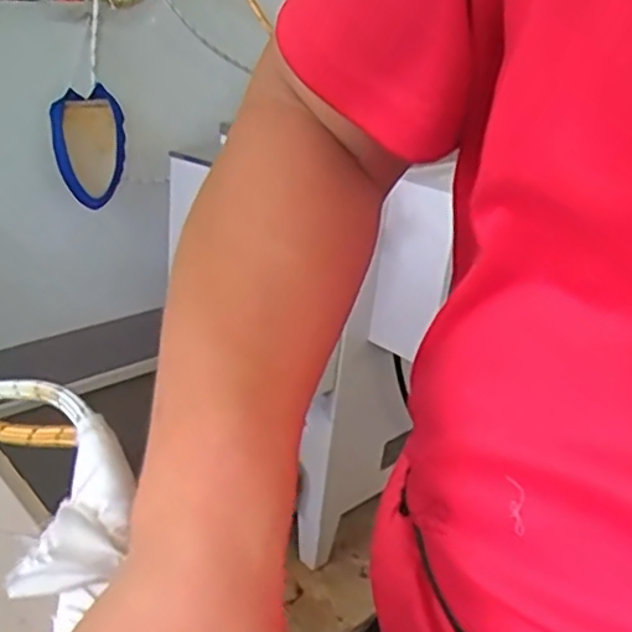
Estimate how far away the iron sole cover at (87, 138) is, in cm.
139.9
